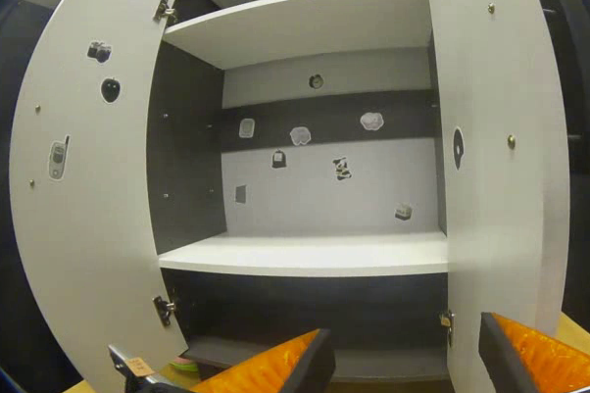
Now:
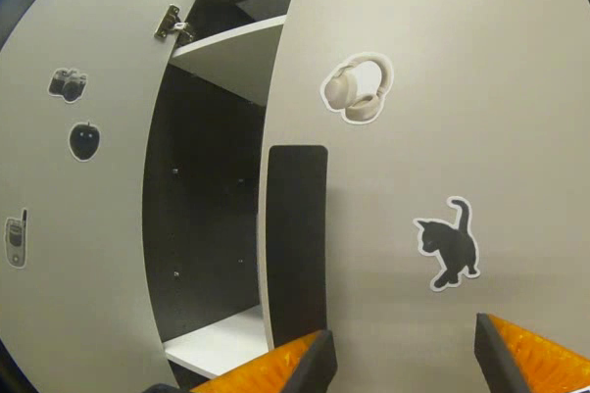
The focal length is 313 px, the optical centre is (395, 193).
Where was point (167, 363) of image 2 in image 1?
[159, 270]
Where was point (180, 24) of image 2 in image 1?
[169, 10]
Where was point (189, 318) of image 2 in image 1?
[177, 234]
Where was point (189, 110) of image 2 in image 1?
[174, 72]
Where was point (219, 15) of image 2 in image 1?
[191, 1]
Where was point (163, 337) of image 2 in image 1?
[158, 249]
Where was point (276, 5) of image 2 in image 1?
out of view
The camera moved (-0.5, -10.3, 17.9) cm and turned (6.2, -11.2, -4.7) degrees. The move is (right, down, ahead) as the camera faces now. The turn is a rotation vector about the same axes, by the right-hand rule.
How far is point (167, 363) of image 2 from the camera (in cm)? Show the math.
In image 1: (159, 270)
Lens distortion: too large to triangulate
Estimated depth ≈ 30.1 cm
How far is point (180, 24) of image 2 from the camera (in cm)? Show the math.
In image 1: (169, 10)
Lens distortion: too large to triangulate
Estimated depth ≈ 29.9 cm
